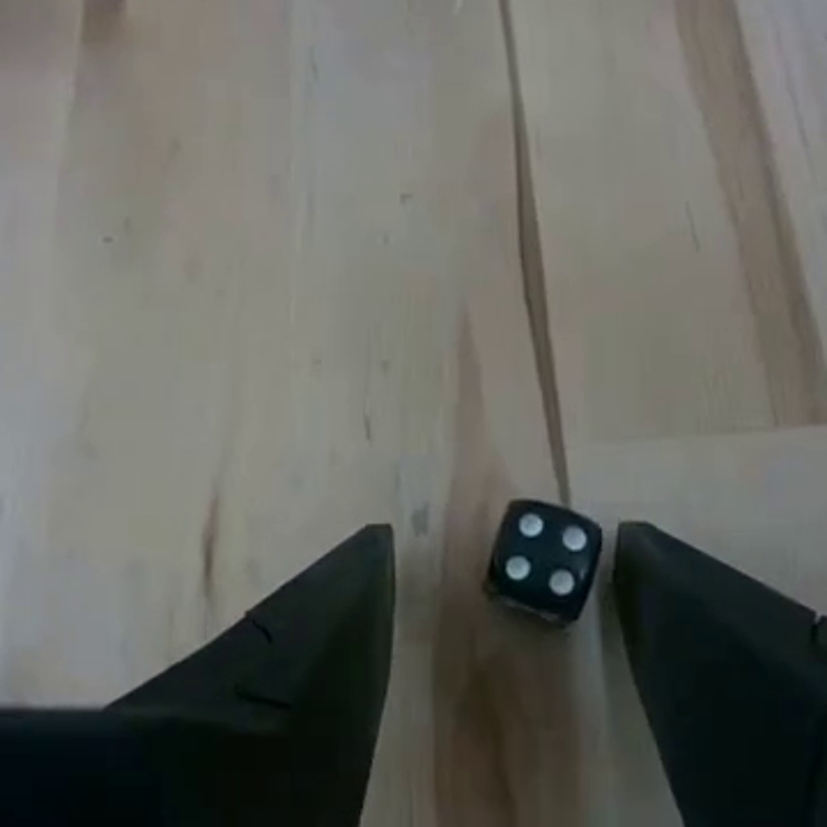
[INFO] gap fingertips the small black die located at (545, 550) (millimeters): 9
